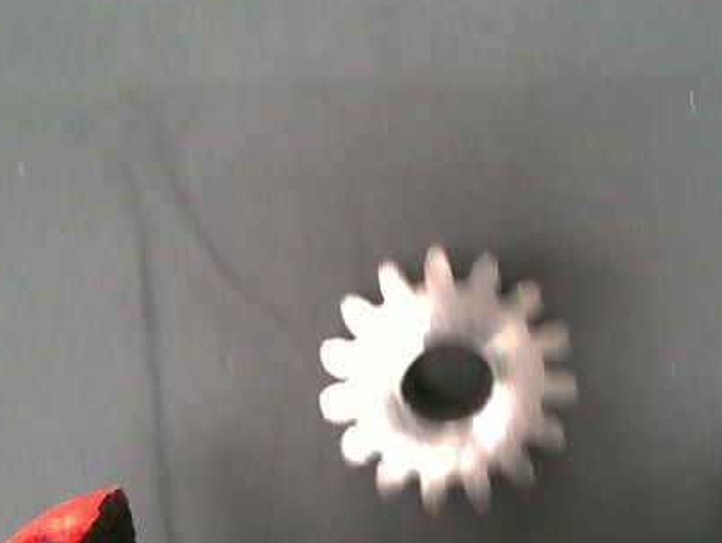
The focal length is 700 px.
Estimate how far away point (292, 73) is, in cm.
13.2
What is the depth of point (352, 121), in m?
0.133
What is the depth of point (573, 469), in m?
0.142
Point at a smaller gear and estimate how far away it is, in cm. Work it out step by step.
Location: (447, 387)
Endpoints: (336, 378), (573, 378)
Apparent span = 573 - 336 = 237 px
Actual span ≈ 3.9 cm
Depth = focal length * actual span / apparent span = 700 * 3.9 / 237 = 11.5 cm
